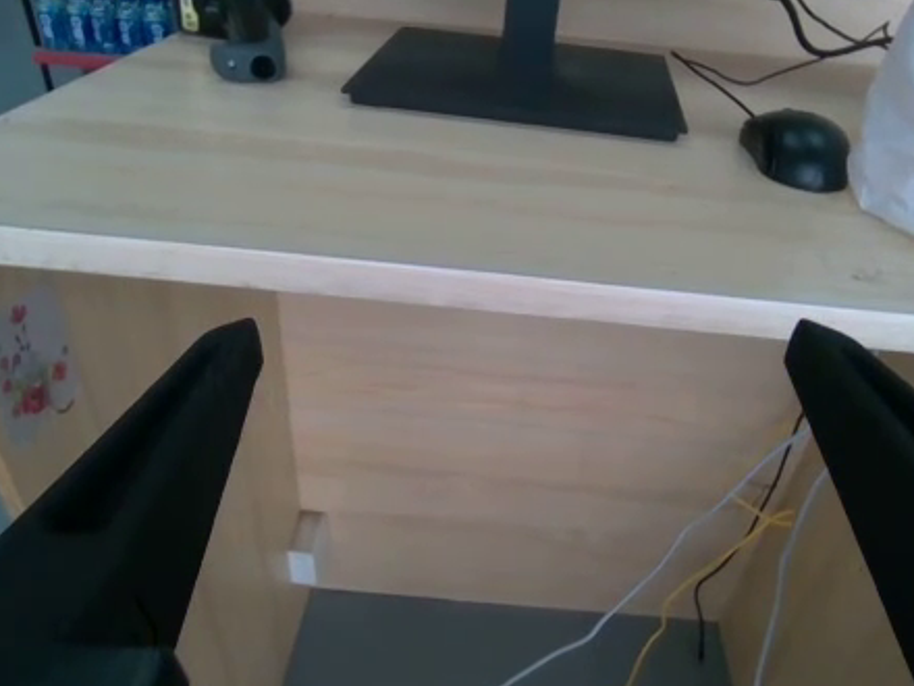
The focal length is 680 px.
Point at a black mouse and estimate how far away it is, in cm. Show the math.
Location: (796, 144)
Opposite edges: (743, 147), (849, 154)
Size in pixels = sqrt((849 - 743)**2 + (154 - 147)**2) = 106 px
True size ~ 6.0 cm
Distance from the camera = focal length * true size / size in pixels = 680 * 6.0 / 106 = 38.5 cm
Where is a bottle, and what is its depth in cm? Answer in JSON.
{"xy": [127, 25], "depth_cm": 123.3}
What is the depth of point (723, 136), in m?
0.444
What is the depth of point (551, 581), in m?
1.112
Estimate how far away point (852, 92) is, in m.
0.536
